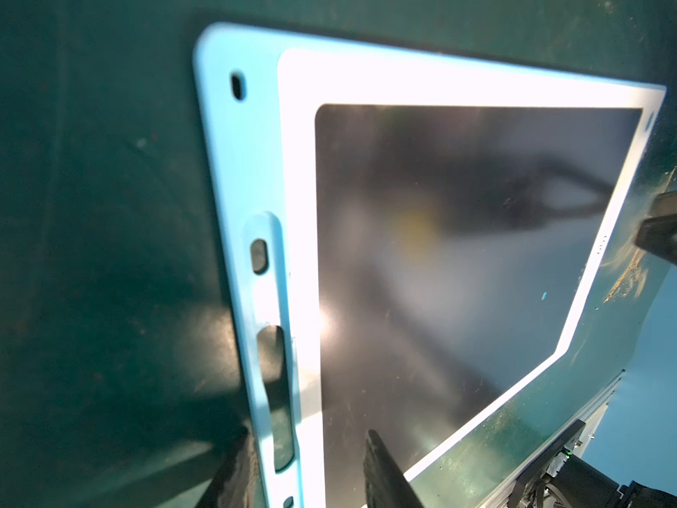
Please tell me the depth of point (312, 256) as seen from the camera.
about 8.0 centimetres
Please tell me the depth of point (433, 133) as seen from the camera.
about 9.4 centimetres
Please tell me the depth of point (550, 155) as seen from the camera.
about 13.9 centimetres
